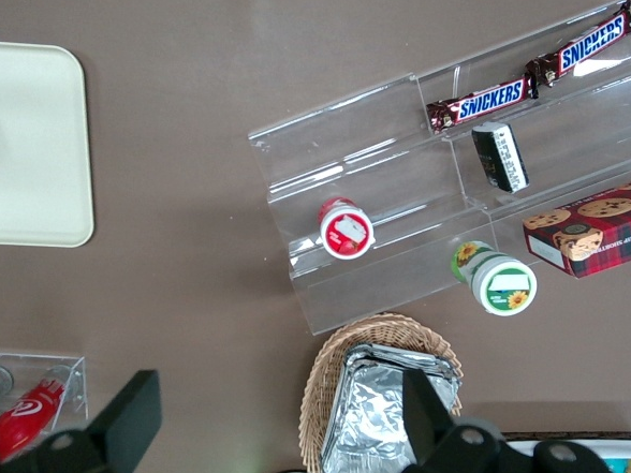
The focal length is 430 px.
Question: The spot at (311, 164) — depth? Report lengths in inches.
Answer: ~22.4 inches.

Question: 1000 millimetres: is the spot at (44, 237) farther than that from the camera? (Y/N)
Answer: N.

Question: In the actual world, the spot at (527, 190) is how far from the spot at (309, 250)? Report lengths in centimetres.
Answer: ~29.7 centimetres.

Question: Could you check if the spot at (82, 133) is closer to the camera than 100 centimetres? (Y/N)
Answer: Y.

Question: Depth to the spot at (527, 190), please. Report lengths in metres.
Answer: ~0.559 metres.

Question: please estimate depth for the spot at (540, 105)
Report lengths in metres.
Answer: ~0.546 metres.

